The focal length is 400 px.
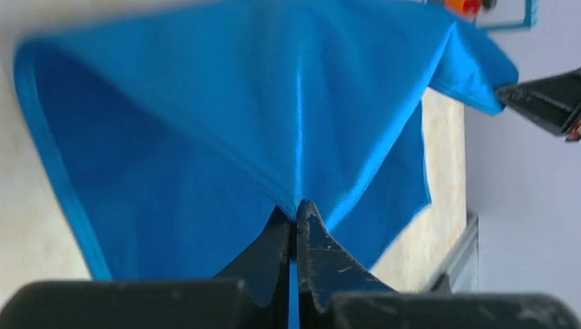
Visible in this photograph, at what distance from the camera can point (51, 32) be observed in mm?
196

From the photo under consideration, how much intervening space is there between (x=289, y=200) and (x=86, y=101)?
138mm

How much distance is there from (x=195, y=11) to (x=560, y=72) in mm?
689

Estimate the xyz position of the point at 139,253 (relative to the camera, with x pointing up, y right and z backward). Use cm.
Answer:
(-5.3, -9.0, -24.0)

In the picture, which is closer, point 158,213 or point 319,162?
point 319,162

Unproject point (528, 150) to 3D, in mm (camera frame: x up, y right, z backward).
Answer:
(27, 452, -753)

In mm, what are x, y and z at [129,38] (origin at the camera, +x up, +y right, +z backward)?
(64, -81, -203)

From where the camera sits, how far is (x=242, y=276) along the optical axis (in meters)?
0.08

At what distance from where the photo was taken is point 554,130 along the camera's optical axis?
416 millimetres

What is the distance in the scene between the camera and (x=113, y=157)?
22.6cm

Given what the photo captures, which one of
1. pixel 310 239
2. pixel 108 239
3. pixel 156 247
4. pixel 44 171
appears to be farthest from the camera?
pixel 156 247

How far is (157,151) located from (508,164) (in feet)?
2.43

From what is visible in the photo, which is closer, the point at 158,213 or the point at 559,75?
the point at 158,213

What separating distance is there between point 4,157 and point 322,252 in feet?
0.55

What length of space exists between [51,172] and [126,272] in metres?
0.07

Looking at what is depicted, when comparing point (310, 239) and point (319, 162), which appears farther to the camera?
point (319, 162)

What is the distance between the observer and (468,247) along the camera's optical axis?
0.81 meters

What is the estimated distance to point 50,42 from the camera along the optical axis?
190 mm

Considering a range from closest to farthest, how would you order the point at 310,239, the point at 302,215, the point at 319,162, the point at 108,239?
the point at 310,239, the point at 302,215, the point at 319,162, the point at 108,239

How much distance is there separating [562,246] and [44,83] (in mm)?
892

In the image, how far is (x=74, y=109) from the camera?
0.681 ft

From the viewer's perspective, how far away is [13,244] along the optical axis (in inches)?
7.51

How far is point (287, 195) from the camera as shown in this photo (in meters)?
0.14
